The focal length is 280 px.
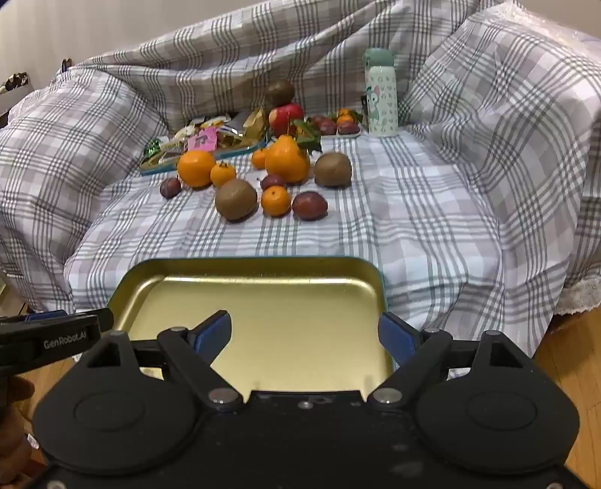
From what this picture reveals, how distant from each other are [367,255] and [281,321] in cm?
11.3

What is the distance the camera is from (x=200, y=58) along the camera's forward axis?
540 mm

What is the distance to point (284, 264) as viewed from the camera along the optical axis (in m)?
0.305

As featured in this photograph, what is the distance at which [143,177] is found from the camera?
1.718ft

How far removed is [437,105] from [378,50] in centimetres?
16.1

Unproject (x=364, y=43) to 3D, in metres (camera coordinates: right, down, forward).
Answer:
(0.120, -0.428, 0.471)

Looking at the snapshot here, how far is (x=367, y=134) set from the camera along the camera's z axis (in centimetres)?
55.2

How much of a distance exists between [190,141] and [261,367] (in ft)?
1.604

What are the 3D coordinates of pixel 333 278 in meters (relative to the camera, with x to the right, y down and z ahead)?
(0.029, 0.034, 0.304)

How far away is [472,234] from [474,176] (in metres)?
0.135

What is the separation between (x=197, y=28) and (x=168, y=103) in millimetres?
218

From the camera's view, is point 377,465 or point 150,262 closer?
point 377,465

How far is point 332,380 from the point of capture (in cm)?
22.4

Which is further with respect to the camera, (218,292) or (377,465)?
(218,292)

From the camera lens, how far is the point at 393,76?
1.524 feet

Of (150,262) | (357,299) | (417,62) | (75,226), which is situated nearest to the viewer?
(357,299)

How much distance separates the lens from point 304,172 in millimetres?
410

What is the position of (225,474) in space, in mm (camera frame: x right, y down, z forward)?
(-14, 39, 35)

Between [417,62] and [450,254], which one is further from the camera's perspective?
[417,62]

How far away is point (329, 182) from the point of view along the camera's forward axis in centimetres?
39.3

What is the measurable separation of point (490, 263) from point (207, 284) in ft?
1.090

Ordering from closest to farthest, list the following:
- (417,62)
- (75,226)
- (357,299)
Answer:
(357,299) < (75,226) < (417,62)

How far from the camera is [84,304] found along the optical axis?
1.096ft
